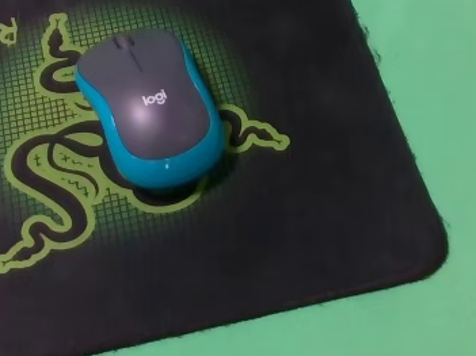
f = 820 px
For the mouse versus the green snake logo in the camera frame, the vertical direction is up.
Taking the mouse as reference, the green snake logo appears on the left side in the photo.
